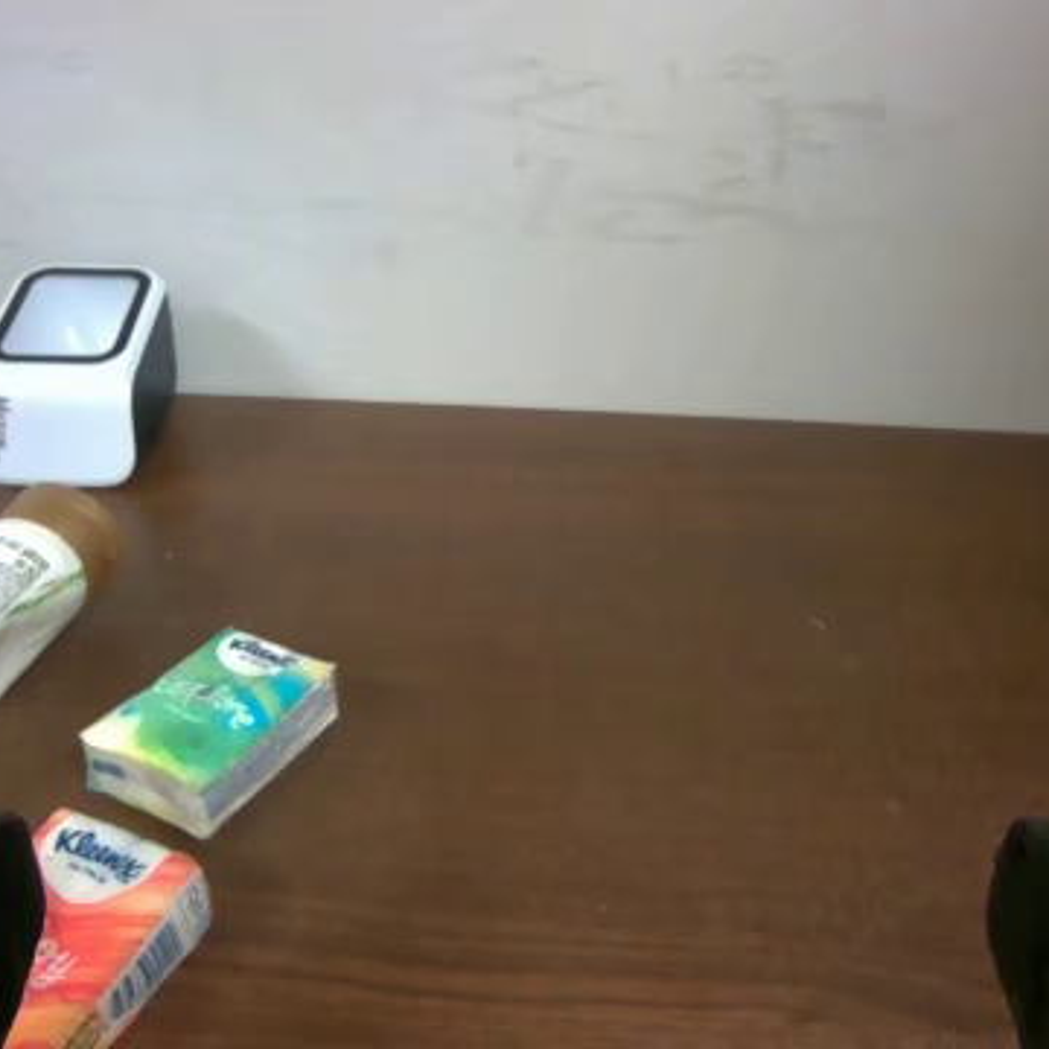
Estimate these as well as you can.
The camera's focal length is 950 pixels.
**Would the white barcode scanner need a longer hook than the green tissue pack @ [185, 753] to pull it in to the camera?**
yes

**If someone denied that the orange pack @ [126, 890] is farther from the camera than the white barcode scanner, would they be right or wrong?**
right

**Would the orange pack @ [126, 890] have a smaller row number than the white barcode scanner in an image array where row 0 is the top?**
no

**In a 1x2 grid whose cells are indexed by increasing x, which cell contains the white barcode scanner, column 0 or column 1?**
column 0

